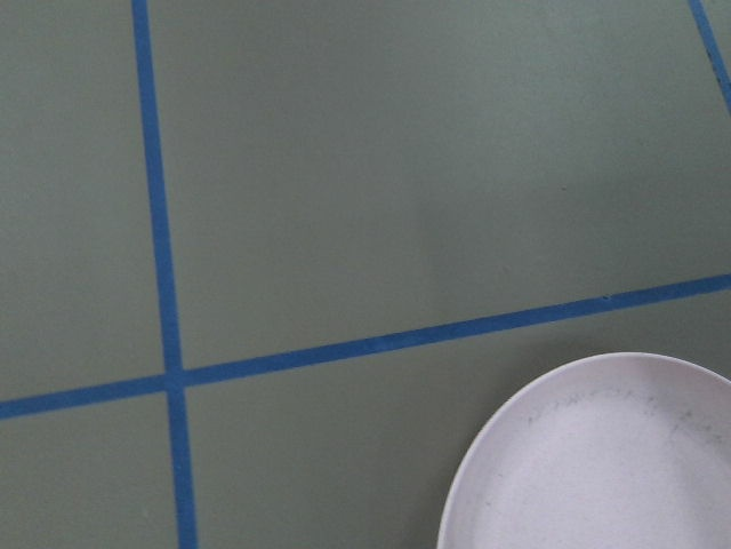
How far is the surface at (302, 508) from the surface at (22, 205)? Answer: Somewhere around 24.1 centimeters.
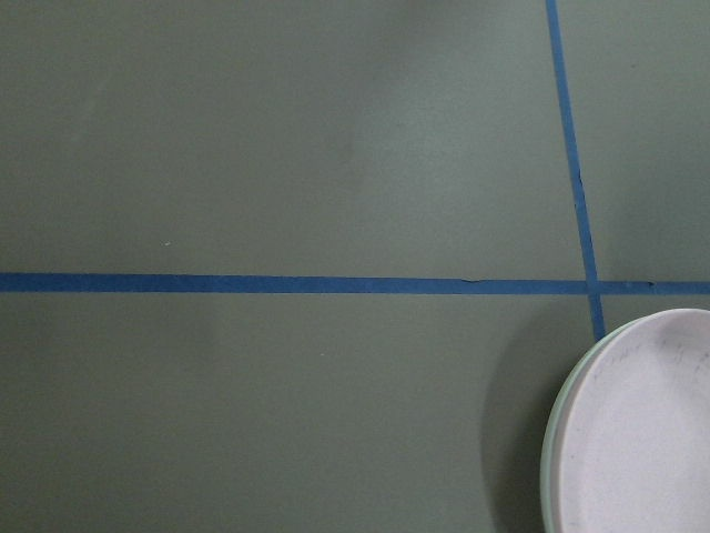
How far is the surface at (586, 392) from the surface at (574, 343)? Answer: Somewhere around 4.2 centimeters.
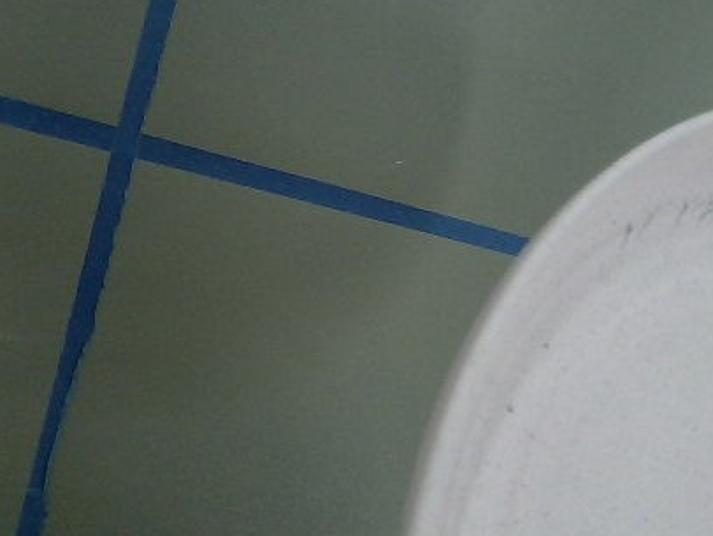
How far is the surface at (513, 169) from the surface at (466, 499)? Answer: Somewhere around 23.3 centimeters.
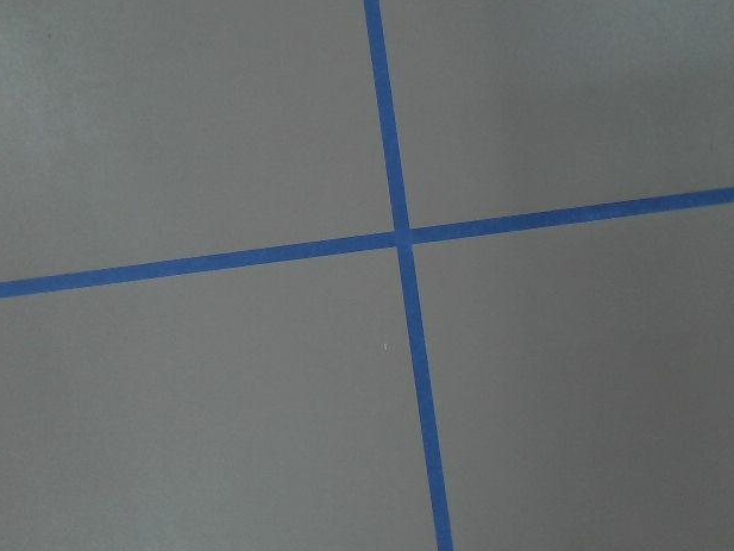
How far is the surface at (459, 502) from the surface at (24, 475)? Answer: Somewhere around 27.8 centimeters.
